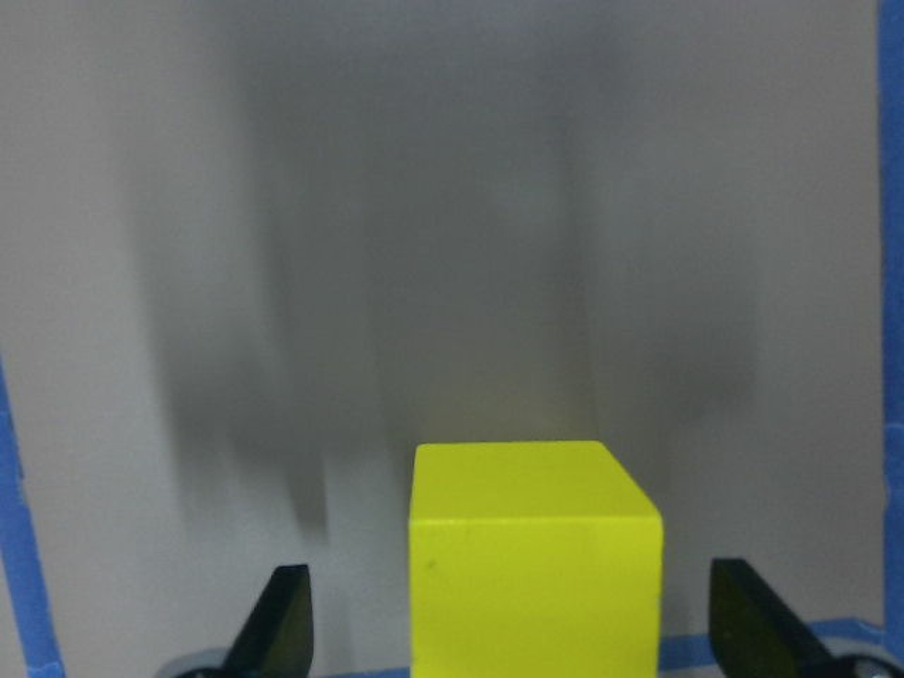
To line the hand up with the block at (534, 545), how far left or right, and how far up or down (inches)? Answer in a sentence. To aim the arm at the block at (534, 545), jog it 0.1 inches to the right and 0.8 inches up.
